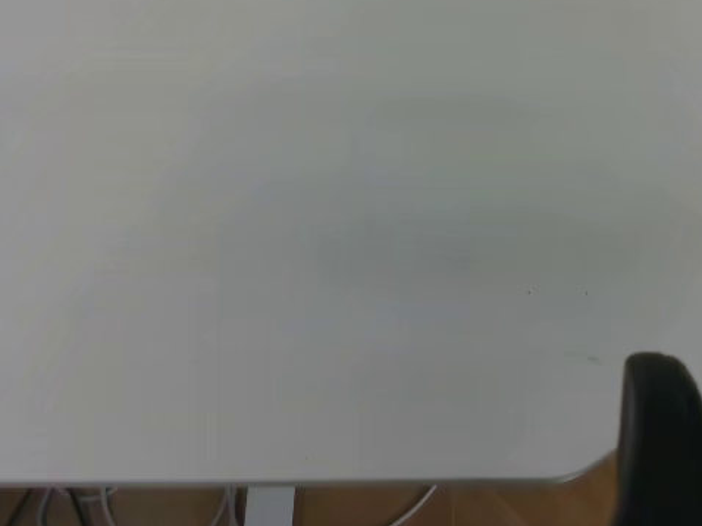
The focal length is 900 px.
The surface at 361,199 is 0.0 centimetres above the table.
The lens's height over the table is 46.0 centimetres.
